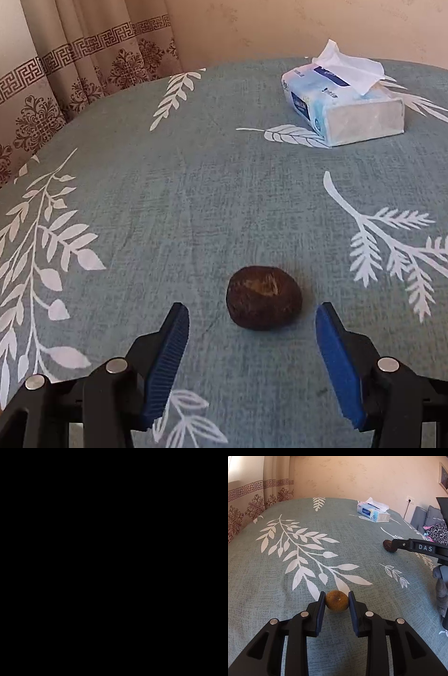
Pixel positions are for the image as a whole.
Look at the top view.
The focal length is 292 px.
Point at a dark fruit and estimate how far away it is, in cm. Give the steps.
Pixel: (265, 304)
Edges: (226, 298), (303, 298)
Apparent size = 303 - 226 = 77 px
True size ≈ 4.1 cm
Depth = focal length × true size / apparent size = 292 × 4.1 / 77 = 15.5 cm
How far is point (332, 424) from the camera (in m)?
0.114
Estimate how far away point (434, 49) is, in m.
0.748
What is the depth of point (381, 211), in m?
0.196
